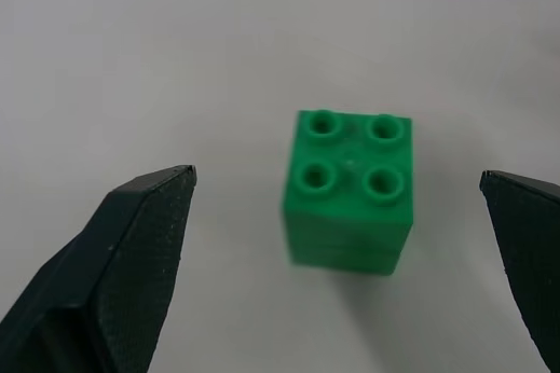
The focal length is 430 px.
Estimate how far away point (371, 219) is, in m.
0.099
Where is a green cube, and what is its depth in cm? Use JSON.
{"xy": [349, 188], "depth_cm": 10.3}
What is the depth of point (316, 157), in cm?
10.9
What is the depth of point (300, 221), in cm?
10.5
